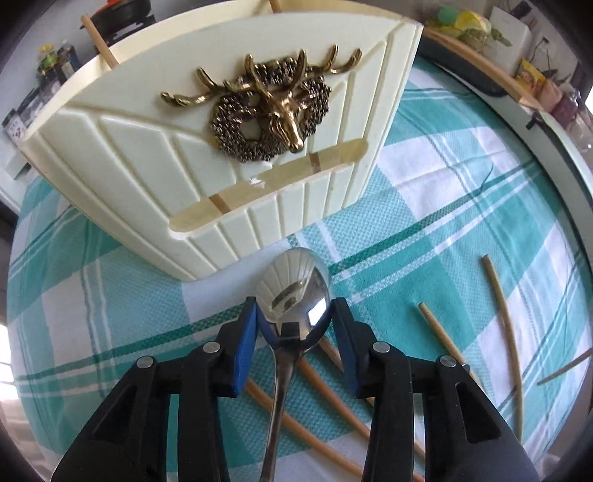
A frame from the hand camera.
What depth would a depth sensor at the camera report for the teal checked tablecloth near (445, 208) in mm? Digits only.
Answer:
158
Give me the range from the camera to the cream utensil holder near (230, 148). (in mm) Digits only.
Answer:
64
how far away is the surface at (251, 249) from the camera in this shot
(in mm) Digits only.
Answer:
135
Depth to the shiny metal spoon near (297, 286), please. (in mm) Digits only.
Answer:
113
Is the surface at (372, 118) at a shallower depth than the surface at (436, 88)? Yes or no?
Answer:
Yes
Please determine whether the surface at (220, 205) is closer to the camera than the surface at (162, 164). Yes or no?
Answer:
No
